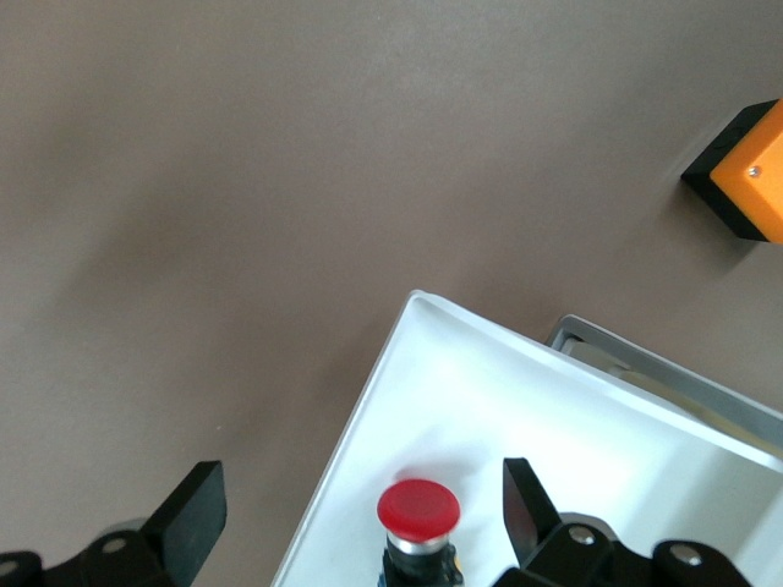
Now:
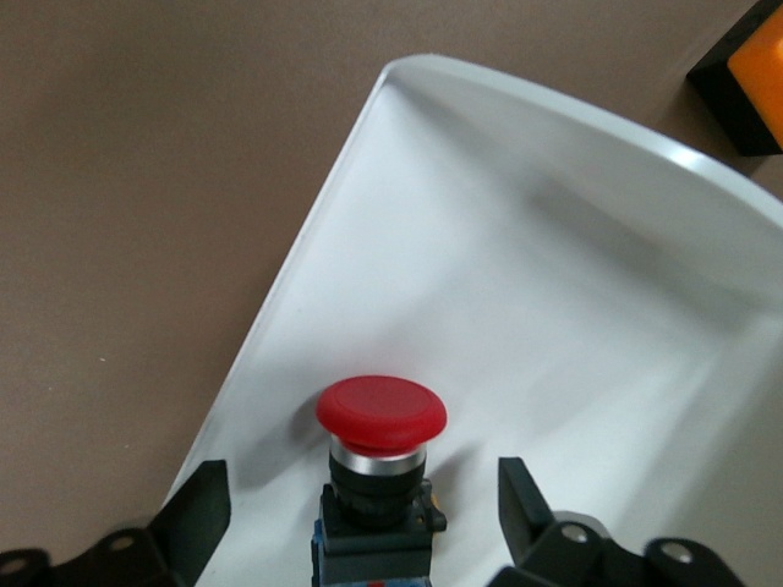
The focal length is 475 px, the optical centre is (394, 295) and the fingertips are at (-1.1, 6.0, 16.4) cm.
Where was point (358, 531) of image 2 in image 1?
[407, 584]
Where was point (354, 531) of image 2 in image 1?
[407, 585]
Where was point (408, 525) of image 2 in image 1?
[439, 580]
